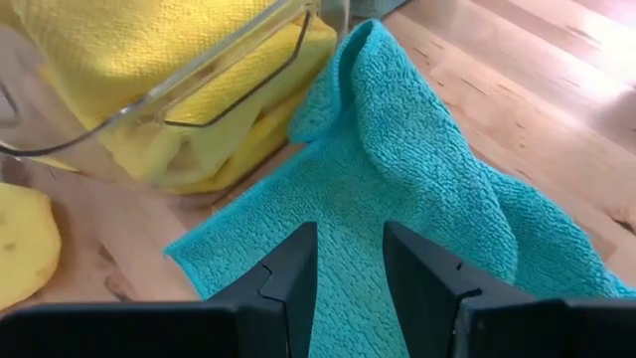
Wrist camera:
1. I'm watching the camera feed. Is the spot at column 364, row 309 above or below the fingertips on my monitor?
below
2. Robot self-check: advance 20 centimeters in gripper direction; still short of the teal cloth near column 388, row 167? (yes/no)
no
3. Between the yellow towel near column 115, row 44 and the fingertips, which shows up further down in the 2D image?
the fingertips
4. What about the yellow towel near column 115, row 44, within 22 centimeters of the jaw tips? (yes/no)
yes
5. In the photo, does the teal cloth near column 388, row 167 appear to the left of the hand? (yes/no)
no
